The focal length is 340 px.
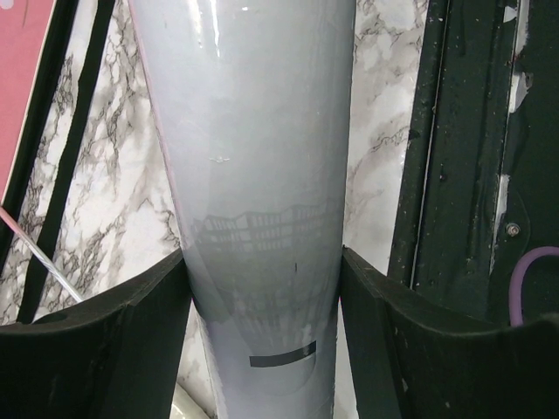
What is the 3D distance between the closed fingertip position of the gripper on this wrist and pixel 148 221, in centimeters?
24.3

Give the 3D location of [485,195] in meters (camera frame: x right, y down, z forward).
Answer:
(0.186, -0.016, 0.310)

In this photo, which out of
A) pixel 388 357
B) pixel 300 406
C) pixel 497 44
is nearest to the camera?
pixel 388 357

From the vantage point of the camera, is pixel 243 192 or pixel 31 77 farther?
pixel 31 77

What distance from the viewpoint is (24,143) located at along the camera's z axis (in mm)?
372

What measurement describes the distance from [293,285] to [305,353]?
3.6 cm

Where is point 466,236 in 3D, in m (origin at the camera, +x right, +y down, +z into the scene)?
(0.169, 0.020, 0.310)

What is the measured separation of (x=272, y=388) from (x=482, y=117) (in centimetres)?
30.8

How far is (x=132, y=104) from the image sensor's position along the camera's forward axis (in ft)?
1.206

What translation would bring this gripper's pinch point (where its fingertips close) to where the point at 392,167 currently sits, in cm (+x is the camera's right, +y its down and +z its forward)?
(11.2, -6.3, 17.5)

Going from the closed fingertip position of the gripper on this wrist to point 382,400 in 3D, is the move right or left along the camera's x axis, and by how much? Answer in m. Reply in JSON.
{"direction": "right", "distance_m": 0.032}

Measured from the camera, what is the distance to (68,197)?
14.50 inches

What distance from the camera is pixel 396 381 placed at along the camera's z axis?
0.074 meters

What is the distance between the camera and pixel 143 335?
0.306 feet

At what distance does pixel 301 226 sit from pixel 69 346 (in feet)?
0.209

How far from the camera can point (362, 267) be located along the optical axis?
4.64 inches

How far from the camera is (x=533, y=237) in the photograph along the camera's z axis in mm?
298

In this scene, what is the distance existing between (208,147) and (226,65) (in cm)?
2.1

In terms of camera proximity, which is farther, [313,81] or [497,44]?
[497,44]

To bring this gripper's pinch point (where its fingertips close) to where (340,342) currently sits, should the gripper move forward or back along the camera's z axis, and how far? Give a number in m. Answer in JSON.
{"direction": "forward", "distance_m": 0.169}

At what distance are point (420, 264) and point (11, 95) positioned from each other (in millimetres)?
468

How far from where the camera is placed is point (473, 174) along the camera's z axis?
314 millimetres

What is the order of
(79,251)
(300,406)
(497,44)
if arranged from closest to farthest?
(300,406) < (497,44) < (79,251)

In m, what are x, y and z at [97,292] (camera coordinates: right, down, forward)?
(-0.193, 0.083, 0.354)

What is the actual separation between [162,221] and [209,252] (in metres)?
0.265

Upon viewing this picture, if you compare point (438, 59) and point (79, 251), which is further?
point (79, 251)

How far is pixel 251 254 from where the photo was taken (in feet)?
0.337
